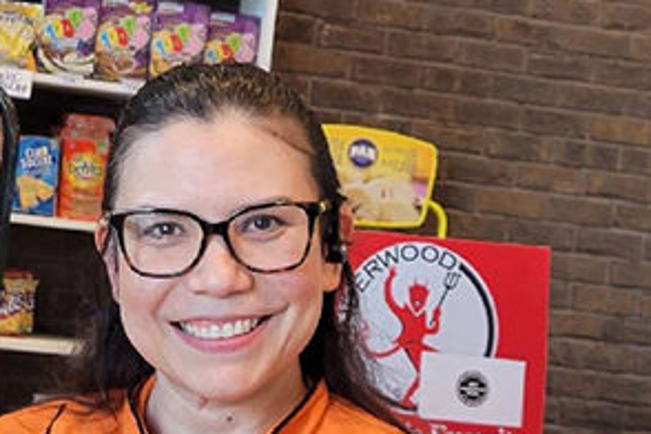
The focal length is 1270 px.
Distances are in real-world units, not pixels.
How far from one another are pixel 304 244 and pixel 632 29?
12.6 feet

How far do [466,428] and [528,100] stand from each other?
2413 millimetres

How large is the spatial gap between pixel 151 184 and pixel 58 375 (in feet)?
1.29

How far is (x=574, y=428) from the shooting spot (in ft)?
15.7

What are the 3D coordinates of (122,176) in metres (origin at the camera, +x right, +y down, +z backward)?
(-0.23, -0.05, -1.41)

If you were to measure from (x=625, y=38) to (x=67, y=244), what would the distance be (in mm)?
2242

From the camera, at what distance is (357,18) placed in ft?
15.3

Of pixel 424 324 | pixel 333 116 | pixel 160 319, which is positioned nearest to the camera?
pixel 160 319

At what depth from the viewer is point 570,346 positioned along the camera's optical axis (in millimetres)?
4811

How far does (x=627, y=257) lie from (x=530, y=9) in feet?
3.30

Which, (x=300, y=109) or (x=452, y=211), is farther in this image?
(x=452, y=211)

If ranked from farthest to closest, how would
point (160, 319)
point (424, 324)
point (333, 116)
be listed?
point (333, 116)
point (424, 324)
point (160, 319)

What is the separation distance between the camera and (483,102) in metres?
4.77

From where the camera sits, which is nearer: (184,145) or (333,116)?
(184,145)

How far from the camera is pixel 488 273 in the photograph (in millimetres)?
2682

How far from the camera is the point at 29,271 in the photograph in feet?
13.8

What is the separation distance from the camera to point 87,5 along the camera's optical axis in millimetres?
3974

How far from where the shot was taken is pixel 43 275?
14.0ft

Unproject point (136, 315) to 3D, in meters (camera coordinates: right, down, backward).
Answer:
(-0.21, 0.11, -1.37)

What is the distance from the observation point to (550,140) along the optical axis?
190 inches

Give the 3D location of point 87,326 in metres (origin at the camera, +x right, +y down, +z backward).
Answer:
(-0.31, 0.14, -1.64)

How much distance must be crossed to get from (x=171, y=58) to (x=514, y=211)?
4.84 ft
